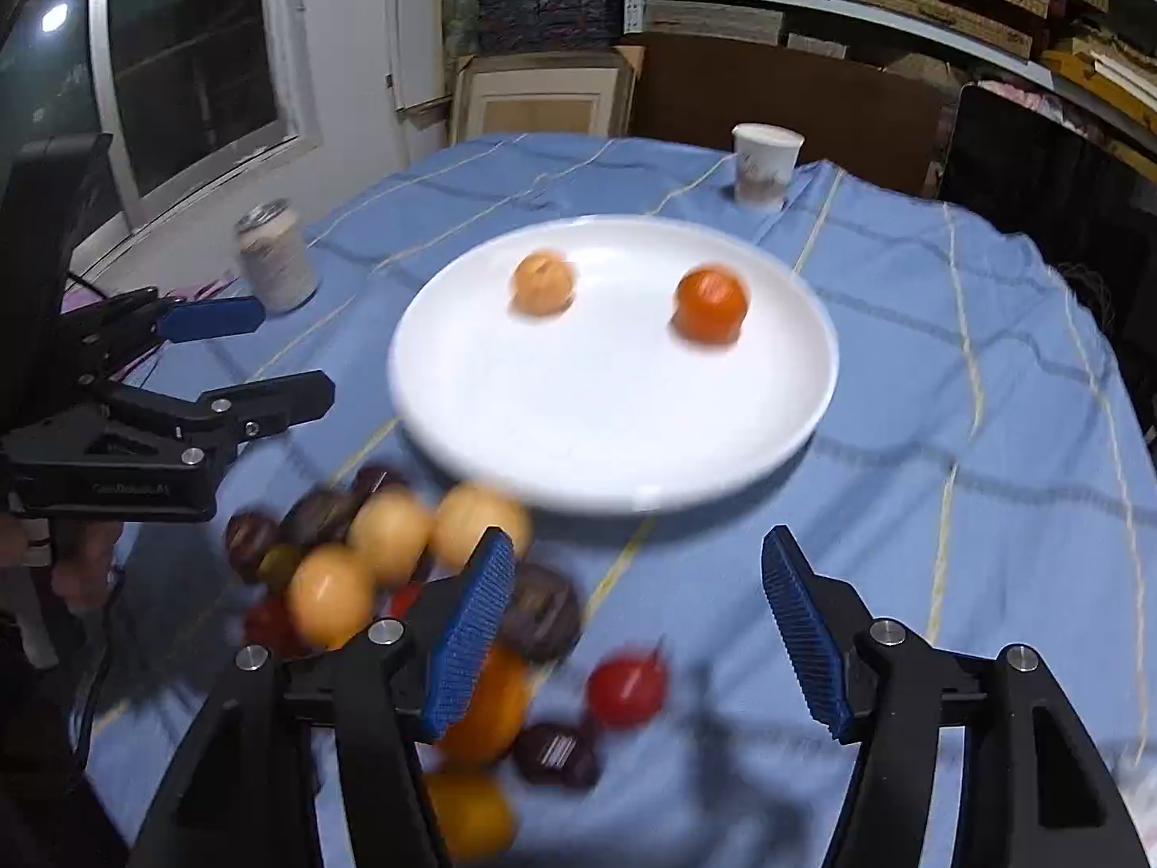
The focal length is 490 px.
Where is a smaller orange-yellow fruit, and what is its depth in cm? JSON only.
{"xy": [541, 278], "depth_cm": 30.4}
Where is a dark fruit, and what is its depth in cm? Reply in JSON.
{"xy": [550, 754], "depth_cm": 13.0}
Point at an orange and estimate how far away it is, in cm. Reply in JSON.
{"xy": [487, 730], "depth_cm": 12.7}
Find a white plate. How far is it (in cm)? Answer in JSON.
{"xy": [590, 408], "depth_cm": 26.5}
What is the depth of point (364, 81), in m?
1.058
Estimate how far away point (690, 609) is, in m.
0.195
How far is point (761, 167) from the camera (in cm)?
44.0
